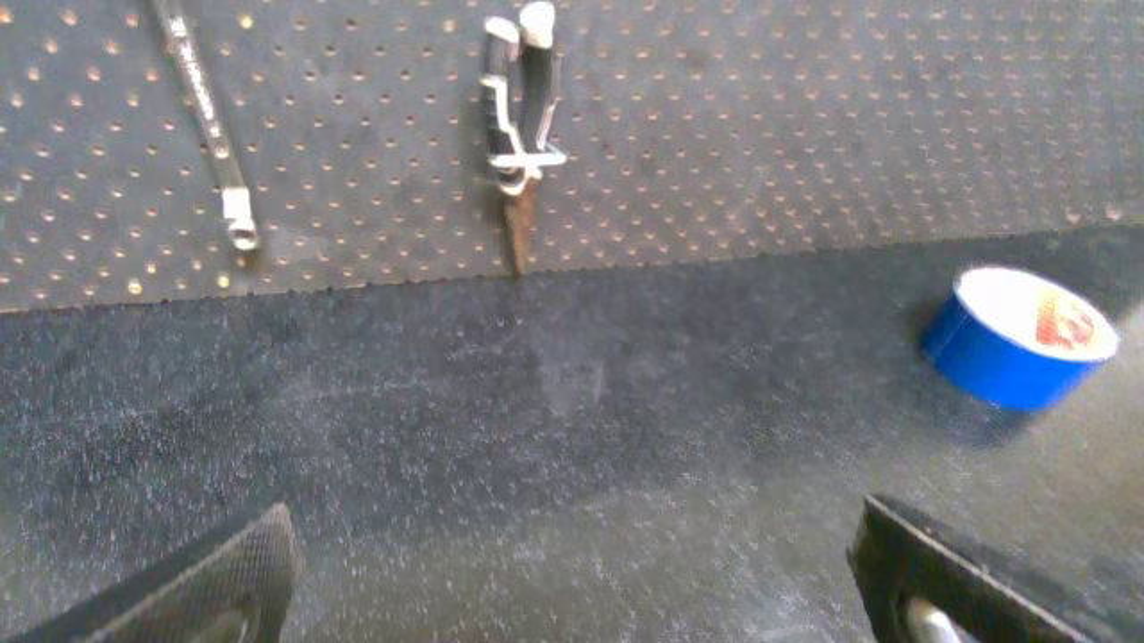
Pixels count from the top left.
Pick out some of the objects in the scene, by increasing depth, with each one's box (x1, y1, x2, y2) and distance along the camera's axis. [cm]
- metal pliers: [481, 2, 567, 273], 33.4 cm
- blue tape roll: [921, 266, 1119, 411], 34.4 cm

